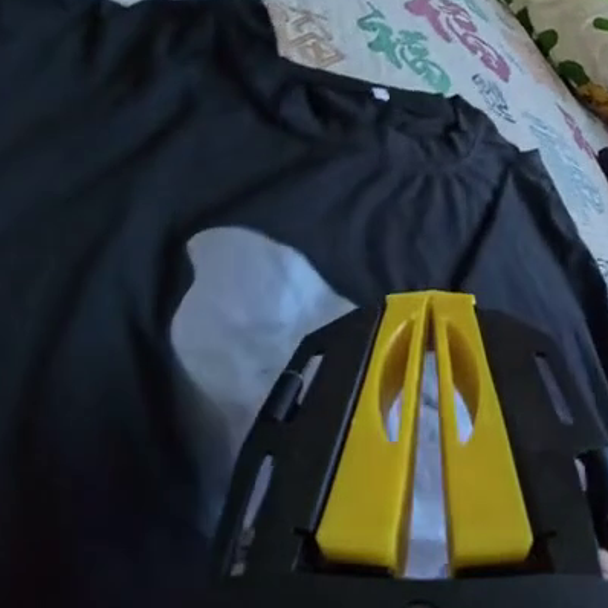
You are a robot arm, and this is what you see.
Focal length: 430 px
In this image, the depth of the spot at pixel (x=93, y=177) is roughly 15.6cm.
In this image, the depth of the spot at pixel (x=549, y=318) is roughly 24.5cm.
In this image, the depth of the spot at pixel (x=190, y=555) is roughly 12.1cm.
